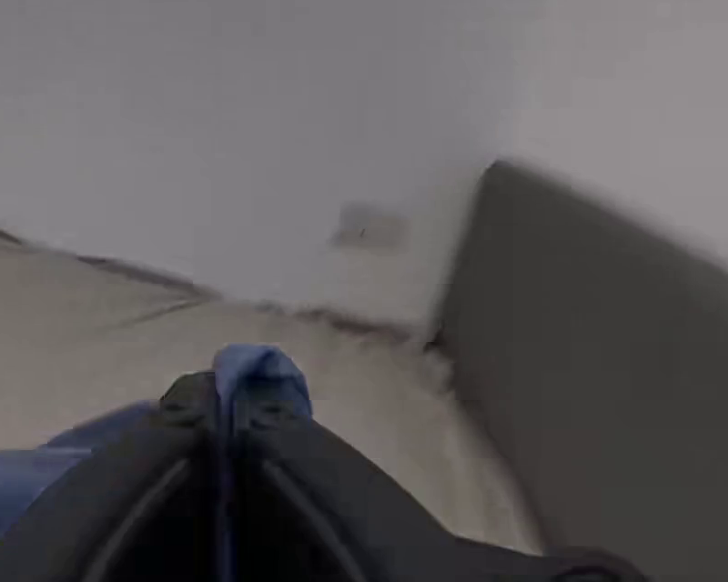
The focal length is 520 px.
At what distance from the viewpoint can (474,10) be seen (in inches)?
44.93

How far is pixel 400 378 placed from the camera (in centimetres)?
123.4

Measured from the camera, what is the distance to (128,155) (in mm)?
1105

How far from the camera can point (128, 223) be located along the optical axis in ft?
3.860

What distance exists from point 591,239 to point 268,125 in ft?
2.458

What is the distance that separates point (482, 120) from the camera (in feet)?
4.147

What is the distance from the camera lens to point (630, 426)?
27.82 inches

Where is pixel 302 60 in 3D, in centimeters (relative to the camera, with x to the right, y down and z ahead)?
(-12.7, -52.7, 110.5)

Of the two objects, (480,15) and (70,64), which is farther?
(480,15)

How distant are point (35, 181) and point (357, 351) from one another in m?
0.909

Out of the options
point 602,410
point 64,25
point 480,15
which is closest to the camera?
point 602,410

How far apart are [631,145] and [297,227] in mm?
787

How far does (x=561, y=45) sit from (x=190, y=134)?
36.29 inches

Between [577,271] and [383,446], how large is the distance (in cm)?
46.6

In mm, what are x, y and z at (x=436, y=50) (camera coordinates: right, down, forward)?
(198, -564, 1164)

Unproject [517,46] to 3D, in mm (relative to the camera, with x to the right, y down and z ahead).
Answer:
(420, -587, 1203)

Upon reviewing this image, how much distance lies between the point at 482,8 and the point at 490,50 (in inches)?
4.16

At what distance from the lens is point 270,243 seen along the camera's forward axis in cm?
127.9

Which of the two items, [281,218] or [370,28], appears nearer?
[370,28]

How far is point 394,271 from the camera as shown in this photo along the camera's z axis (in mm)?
1385

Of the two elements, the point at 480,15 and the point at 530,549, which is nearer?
the point at 530,549

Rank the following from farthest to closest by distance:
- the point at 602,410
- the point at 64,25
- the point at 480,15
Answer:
the point at 480,15
the point at 64,25
the point at 602,410

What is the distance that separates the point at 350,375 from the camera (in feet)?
3.858
